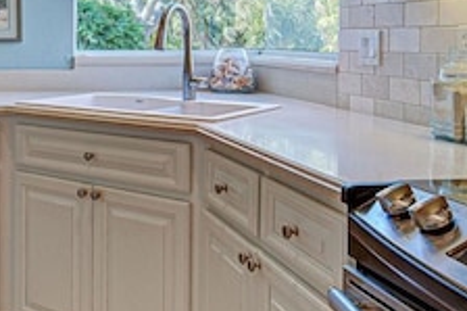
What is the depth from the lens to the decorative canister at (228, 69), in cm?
332.2
